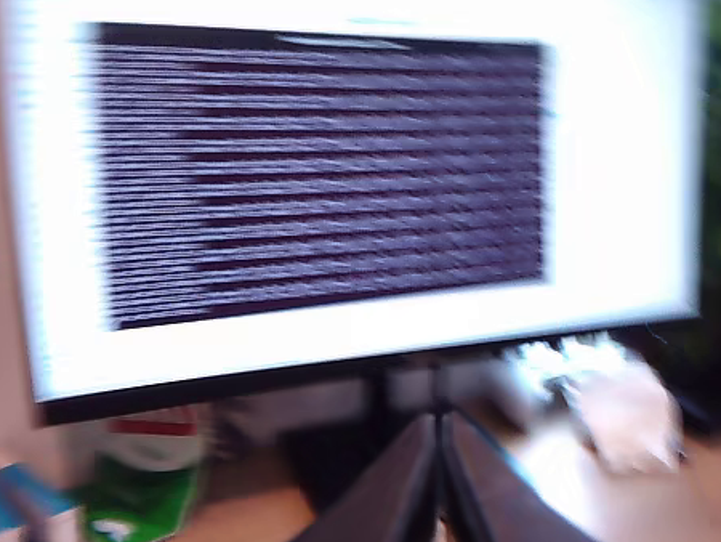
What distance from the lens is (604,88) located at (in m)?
0.599

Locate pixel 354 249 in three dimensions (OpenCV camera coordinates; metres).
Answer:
(-0.004, -0.016, 0.548)

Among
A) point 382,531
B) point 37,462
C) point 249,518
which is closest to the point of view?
point 382,531

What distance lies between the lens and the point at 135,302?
1.643 ft

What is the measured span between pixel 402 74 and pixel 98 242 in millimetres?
244

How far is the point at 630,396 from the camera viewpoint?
675 mm

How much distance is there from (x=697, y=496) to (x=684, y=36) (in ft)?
1.303

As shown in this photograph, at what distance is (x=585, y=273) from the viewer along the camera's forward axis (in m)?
0.620

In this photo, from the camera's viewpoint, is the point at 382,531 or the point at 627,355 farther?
the point at 627,355

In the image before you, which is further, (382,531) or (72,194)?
(72,194)

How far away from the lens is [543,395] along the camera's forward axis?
27.29 inches

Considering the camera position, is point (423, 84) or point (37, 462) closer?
point (423, 84)

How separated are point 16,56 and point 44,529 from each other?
1.000 feet

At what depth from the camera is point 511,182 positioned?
0.583 meters

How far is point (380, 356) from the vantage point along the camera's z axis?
1.866ft

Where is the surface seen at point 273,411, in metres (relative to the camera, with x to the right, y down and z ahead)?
(-0.083, 0.134, 0.696)

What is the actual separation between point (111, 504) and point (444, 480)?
52.0 centimetres

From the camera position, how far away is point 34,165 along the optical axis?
0.471 m

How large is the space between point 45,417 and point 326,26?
32.5cm

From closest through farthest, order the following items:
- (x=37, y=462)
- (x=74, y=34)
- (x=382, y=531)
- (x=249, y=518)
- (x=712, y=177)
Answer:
(x=382, y=531) → (x=74, y=34) → (x=249, y=518) → (x=37, y=462) → (x=712, y=177)

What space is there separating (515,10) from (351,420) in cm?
41.3

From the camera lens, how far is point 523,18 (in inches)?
22.36

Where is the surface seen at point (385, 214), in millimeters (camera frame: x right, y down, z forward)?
(19, -43, 551)
